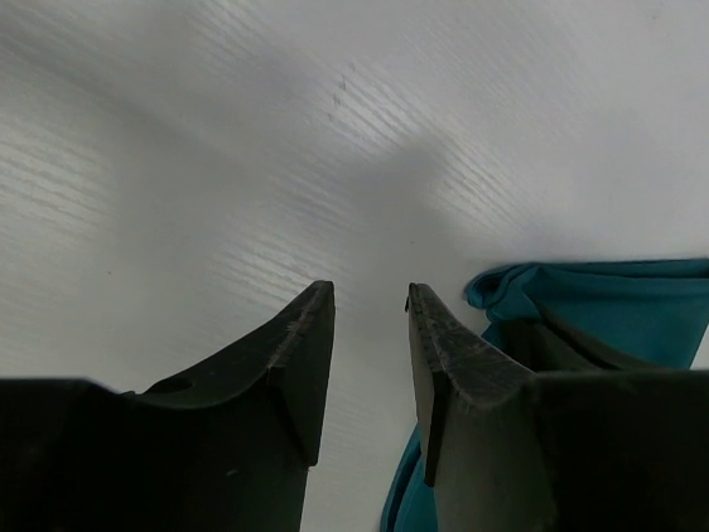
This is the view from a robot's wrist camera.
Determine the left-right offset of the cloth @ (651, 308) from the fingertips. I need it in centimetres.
19.2 cm right

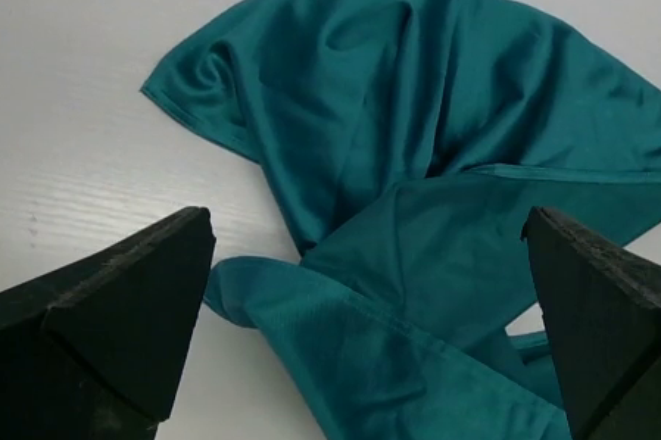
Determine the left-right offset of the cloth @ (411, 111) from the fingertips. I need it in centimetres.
1.9 cm right

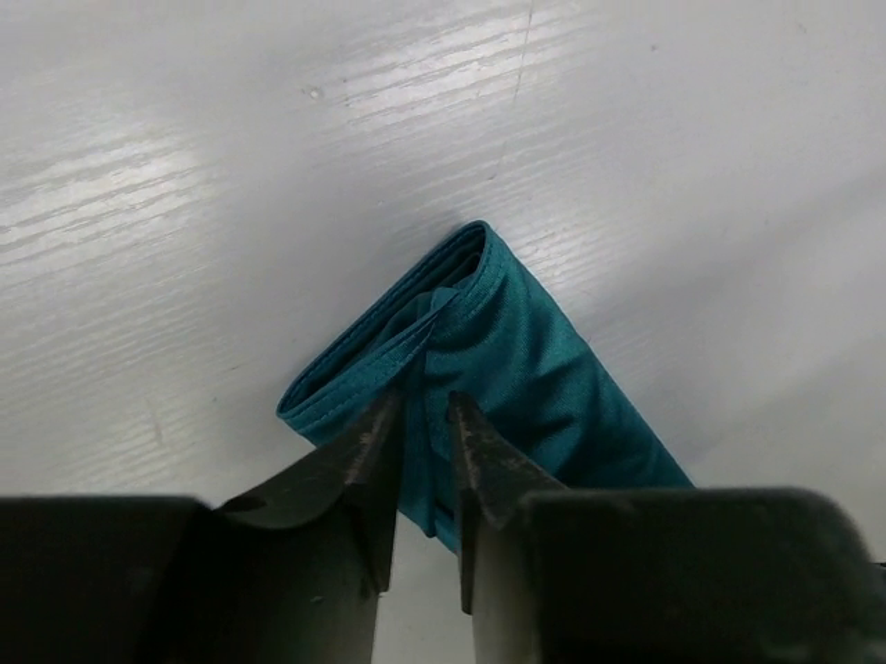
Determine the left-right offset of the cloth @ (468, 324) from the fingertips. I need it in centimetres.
1.2 cm right

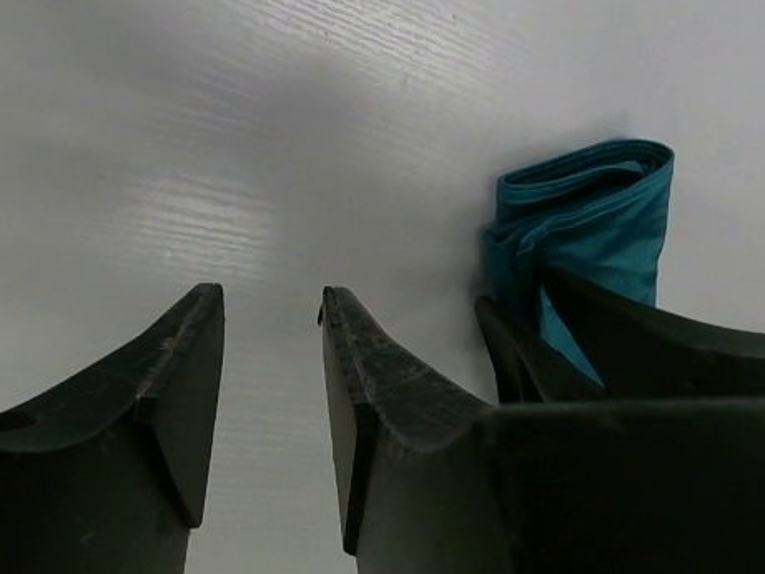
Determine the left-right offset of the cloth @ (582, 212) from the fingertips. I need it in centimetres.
12.2 cm right

